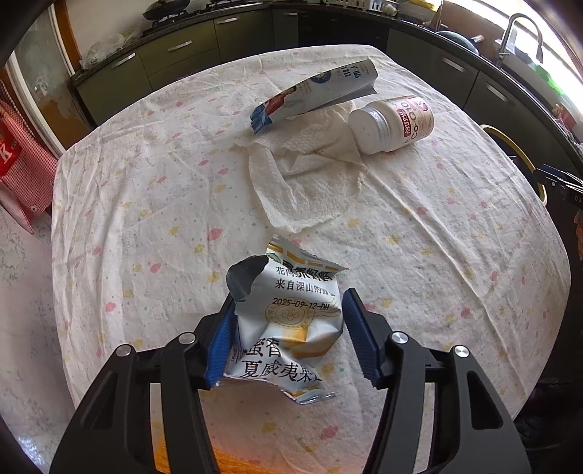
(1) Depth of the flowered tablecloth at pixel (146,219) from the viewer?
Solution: 6.0 in from the camera.
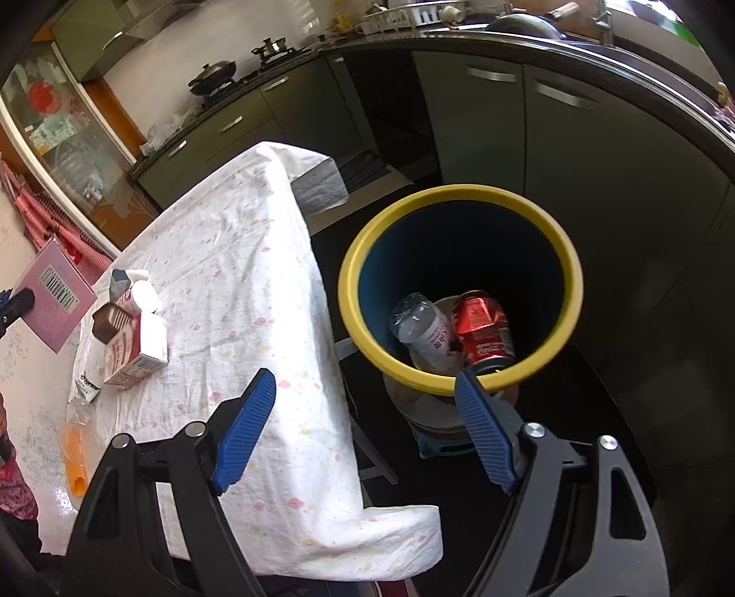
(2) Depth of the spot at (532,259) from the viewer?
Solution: 10.7 in from the camera.
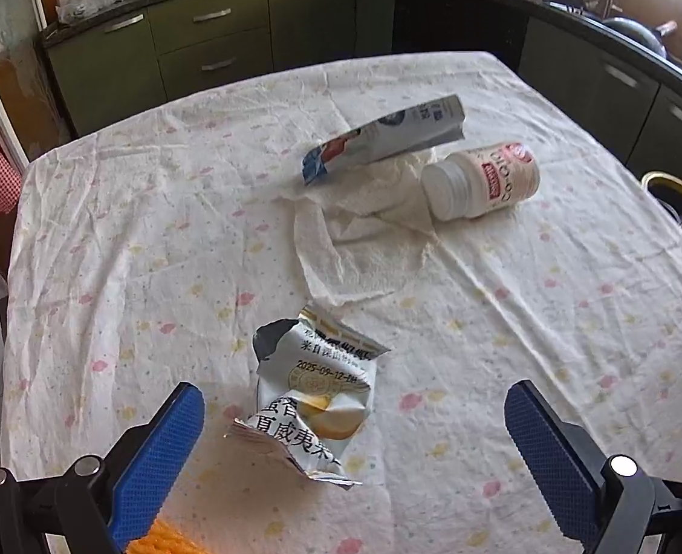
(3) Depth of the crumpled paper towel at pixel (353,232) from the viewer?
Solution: 9.4 in from the camera.
